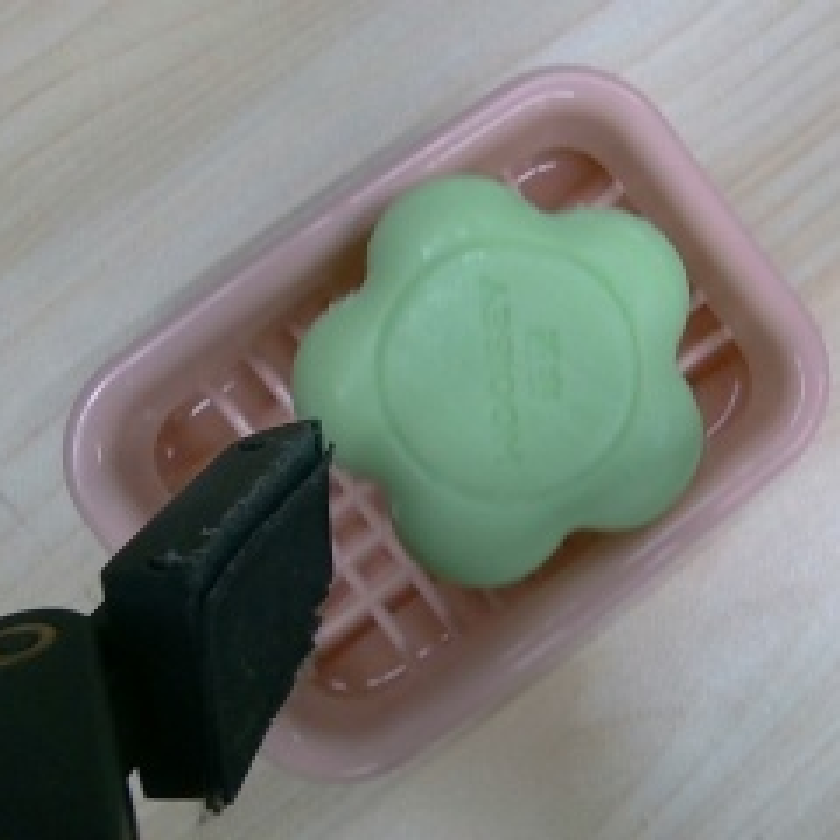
Quick one: is the pale green flower-shaped soap at x=491, y=390 under 2 centimetres wide? True or false? False
How far does the camera sit from the pink plastic slatted soap dish at x=432, y=649? [centimetres] 14.2 centimetres
